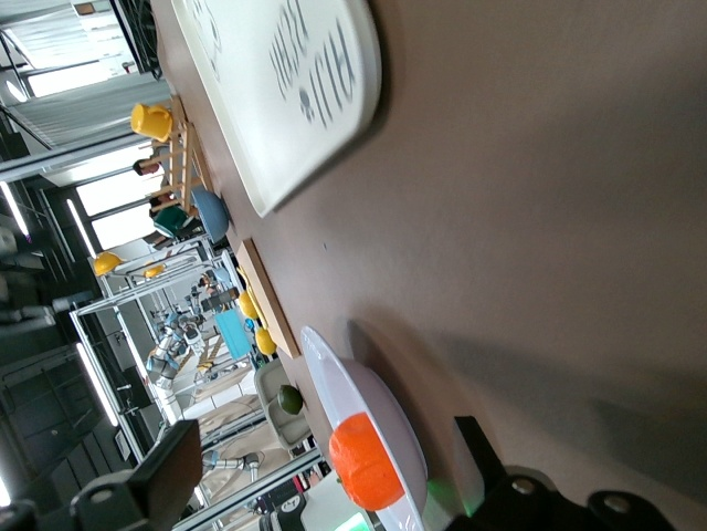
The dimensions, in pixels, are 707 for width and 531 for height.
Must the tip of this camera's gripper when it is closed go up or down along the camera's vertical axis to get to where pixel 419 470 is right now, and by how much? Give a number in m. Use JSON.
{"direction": "down", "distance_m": 0.084}

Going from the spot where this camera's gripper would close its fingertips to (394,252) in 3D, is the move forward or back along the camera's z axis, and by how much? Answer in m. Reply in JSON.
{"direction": "forward", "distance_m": 0.063}

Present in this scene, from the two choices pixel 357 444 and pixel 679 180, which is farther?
pixel 357 444

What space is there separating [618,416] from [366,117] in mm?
136

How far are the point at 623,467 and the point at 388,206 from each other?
0.141 m

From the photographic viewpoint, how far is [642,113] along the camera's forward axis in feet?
0.288

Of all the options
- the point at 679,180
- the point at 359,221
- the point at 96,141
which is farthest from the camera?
the point at 96,141

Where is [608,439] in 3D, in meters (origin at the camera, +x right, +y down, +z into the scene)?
(0.080, 0.055, 0.135)

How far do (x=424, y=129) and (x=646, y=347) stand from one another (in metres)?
0.101

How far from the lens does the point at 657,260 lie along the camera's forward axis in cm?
9.7

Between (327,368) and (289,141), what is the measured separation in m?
0.210

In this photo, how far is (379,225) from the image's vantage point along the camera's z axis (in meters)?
0.231

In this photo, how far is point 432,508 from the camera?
14.22 inches

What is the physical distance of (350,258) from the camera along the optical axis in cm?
30.0

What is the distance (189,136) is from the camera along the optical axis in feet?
3.154

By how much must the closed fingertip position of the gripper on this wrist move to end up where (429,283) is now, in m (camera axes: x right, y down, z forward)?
(0.046, -0.052, 0.042)

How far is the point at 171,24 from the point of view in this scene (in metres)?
0.658

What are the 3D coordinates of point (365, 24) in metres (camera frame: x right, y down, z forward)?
(0.003, -0.085, 0.149)

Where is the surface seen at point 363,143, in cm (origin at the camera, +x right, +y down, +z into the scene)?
(0.4, -6.1, 20.9)

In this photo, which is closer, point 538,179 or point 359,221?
point 538,179

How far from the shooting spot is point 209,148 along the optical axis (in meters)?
0.836

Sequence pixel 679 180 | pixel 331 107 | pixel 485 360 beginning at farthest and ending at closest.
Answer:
pixel 331 107 > pixel 485 360 > pixel 679 180

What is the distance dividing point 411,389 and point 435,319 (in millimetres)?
95

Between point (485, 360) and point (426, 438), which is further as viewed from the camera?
point (426, 438)

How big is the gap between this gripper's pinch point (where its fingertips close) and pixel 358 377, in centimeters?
15.5

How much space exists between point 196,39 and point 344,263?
0.335 meters

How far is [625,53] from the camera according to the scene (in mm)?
86
